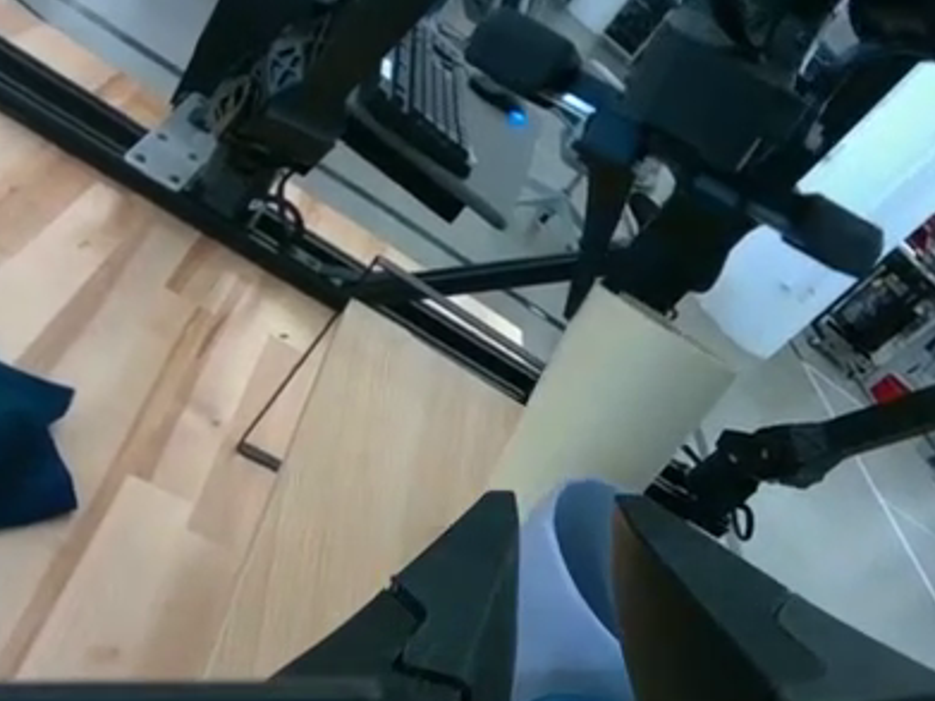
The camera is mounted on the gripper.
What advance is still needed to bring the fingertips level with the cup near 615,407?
Roughly 21.3 centimetres.
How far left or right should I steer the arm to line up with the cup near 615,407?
4.0 centimetres right.
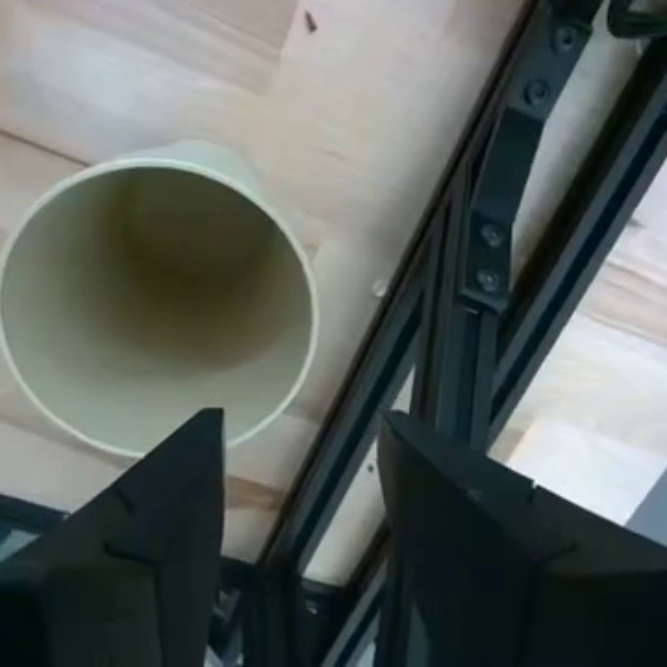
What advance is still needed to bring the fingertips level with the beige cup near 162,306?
Roughly 12.8 centimetres.
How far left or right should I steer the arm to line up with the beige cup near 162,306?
4.9 centimetres left.
